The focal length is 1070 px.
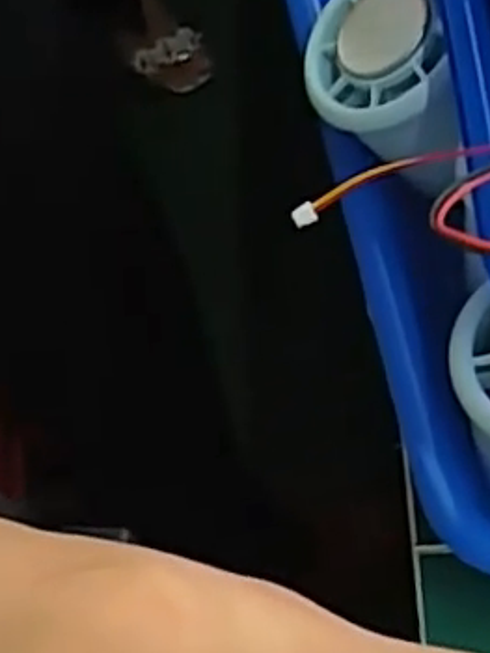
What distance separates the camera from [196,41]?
145.6 cm

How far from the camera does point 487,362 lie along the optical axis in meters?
0.265

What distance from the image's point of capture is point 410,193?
0.348 m

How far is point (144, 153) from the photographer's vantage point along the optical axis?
1491 millimetres

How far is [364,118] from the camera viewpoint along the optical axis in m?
0.308

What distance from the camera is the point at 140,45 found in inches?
55.68

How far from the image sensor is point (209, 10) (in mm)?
1454
